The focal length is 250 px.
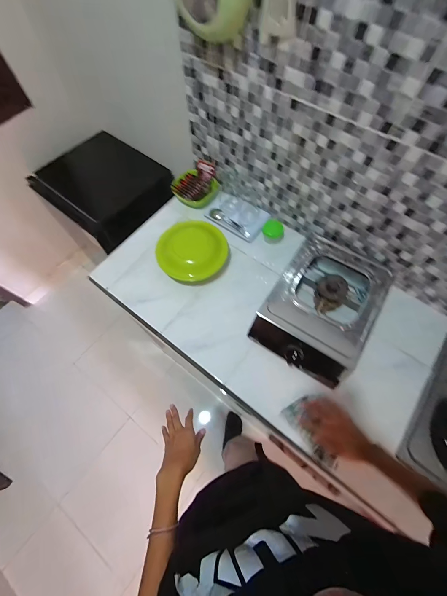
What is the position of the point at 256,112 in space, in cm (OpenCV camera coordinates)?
(8.9, -50.4, 69.1)

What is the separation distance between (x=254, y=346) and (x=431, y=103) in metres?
0.66

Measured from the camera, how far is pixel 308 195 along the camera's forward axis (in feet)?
2.59

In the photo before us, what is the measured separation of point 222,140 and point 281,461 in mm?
1393

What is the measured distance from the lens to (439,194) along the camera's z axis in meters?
0.56

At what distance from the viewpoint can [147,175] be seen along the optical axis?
1507 mm

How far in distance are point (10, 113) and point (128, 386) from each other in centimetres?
146.1

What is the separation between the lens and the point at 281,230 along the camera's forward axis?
90.3 centimetres

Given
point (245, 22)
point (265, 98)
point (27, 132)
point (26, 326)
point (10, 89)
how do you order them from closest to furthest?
point (245, 22) < point (265, 98) < point (10, 89) < point (27, 132) < point (26, 326)

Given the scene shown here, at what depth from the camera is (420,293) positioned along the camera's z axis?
801 mm

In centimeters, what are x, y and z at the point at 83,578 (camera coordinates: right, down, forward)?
(-61.5, 123.3, 112.1)

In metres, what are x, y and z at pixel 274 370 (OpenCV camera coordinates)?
(0.149, 0.212, 0.748)

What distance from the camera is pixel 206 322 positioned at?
80.2 centimetres

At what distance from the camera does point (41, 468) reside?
1360 millimetres

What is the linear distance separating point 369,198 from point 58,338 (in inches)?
78.58

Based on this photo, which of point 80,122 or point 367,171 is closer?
point 367,171

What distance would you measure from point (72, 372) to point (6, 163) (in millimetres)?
1181

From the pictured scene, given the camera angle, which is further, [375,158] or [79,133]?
[79,133]

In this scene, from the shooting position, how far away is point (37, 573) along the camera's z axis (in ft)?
3.63

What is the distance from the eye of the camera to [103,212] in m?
1.58

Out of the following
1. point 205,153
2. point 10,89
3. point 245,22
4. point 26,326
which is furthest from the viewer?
point 26,326

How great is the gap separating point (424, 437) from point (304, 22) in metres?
0.98

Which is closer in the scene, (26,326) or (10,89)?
(10,89)
